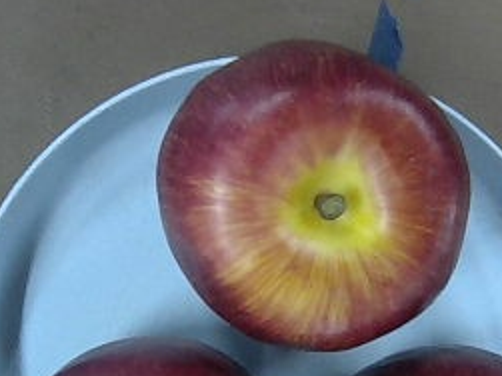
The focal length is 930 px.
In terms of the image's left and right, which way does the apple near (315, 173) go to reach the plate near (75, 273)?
left
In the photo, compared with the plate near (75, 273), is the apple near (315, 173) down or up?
up
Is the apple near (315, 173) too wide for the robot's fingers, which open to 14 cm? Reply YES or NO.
NO
